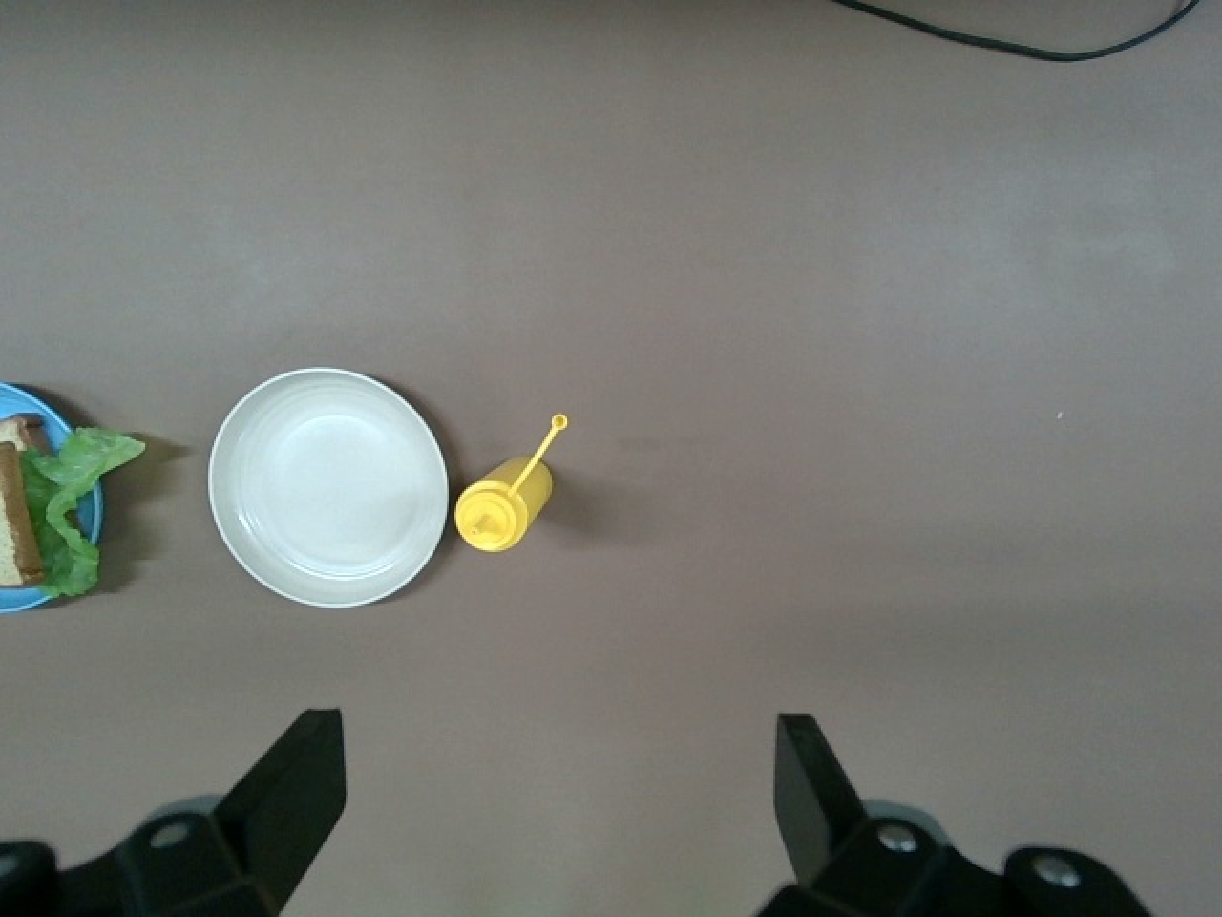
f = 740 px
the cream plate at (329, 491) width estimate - 19.8cm
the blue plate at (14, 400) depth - 61.0cm
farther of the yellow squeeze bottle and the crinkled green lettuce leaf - The crinkled green lettuce leaf
